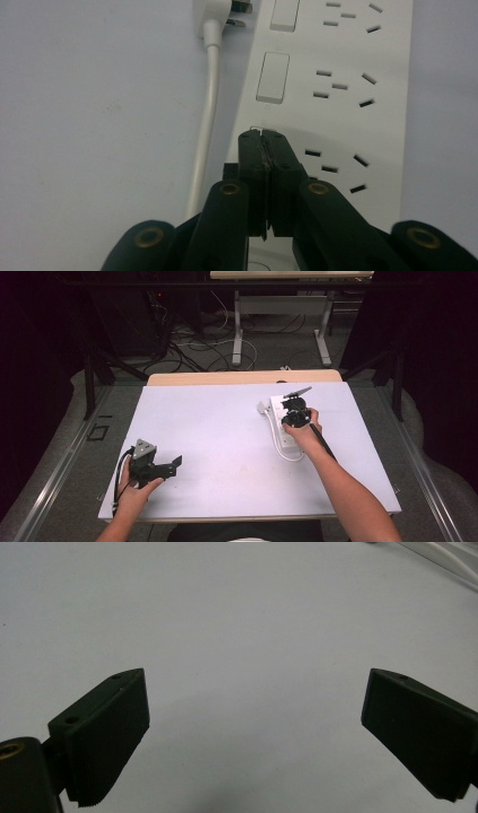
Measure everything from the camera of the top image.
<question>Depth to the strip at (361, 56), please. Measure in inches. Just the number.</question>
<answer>5.2</answer>
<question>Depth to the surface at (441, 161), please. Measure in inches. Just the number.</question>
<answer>5.5</answer>
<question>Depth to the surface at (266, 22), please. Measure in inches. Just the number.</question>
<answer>5.6</answer>
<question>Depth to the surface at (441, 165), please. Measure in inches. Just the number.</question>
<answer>5.5</answer>
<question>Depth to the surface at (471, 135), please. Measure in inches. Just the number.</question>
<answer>5.5</answer>
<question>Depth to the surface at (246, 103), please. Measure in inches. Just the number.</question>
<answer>5.2</answer>
